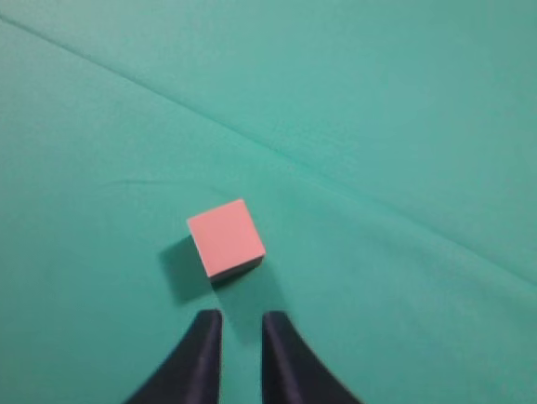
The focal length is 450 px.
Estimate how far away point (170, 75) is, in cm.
29.0
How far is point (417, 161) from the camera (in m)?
0.272
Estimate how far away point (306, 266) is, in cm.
25.3
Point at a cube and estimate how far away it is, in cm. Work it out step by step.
Pixel: (226, 237)
Opposite edges: (199, 253), (255, 229)
Apparent size = √((255 - 199)² + (253 - 229)²) = 61 px
Actual size ≈ 3.0 cm
Distance = focal length × actual size / apparent size = 450 × 3.0 / 61 = 22.1 cm
